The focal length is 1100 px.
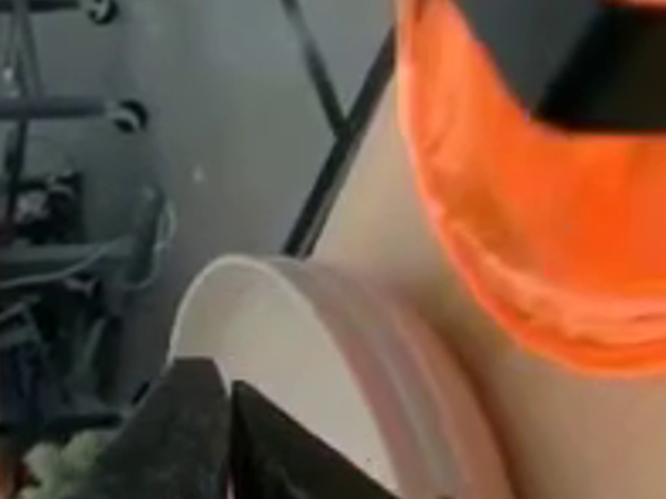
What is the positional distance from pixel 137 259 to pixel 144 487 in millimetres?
3806

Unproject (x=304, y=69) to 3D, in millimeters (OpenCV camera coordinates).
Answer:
(-77, -421, 2601)

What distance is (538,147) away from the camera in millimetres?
305

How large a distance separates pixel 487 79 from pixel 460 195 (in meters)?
0.035

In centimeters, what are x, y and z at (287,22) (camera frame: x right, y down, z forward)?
(-11.9, -54.7, 265.9)

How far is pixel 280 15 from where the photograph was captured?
2696mm

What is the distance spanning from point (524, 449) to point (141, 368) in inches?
148.27

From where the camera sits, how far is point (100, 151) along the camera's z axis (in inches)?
166.63

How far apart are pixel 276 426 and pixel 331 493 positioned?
0.014 meters

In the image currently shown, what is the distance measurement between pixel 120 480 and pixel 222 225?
121.69 inches

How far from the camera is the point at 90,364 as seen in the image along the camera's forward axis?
433.6cm

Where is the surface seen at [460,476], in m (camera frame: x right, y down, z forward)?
(0.030, 0.057, 0.292)

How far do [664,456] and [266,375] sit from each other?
0.164 metres

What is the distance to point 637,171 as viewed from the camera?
0.913 feet

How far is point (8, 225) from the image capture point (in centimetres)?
404.7

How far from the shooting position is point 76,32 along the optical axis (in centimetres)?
433.3

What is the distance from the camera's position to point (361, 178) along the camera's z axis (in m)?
0.393

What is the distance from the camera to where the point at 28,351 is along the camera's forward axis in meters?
4.179
